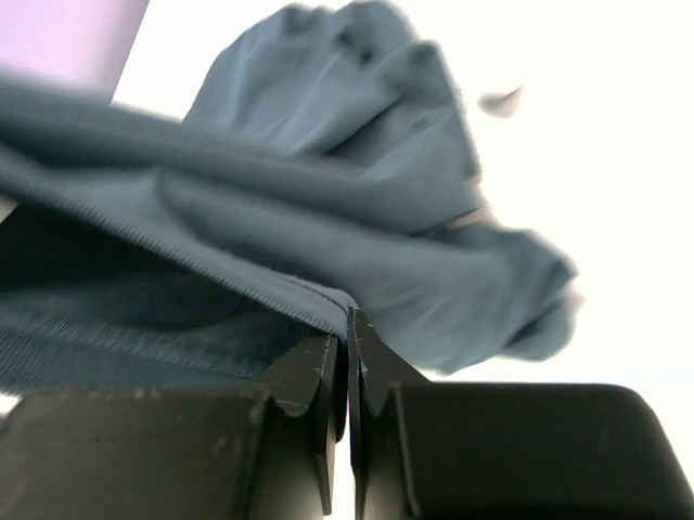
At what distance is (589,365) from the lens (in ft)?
0.739

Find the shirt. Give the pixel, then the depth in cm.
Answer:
[325,243], 17.8 cm

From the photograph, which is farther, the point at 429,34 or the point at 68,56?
the point at 68,56

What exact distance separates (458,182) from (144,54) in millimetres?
489

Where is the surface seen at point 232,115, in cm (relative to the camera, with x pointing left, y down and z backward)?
(8.6, -11.1, -33.0)

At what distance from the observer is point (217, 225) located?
16.0cm

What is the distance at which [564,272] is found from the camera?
0.220 metres

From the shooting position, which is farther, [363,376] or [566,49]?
[566,49]

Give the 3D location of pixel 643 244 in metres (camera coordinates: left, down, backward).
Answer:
(-0.159, -0.007, -0.223)

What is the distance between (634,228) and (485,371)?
4.44 inches

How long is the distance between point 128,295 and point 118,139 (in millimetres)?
57

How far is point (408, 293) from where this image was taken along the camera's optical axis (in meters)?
0.194

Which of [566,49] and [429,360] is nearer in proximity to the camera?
[429,360]

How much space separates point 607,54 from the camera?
251 millimetres

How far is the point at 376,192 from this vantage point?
21.7 centimetres

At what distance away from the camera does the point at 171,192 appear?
0.507 ft

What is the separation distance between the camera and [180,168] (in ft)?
0.552

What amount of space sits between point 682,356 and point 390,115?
21.1 centimetres
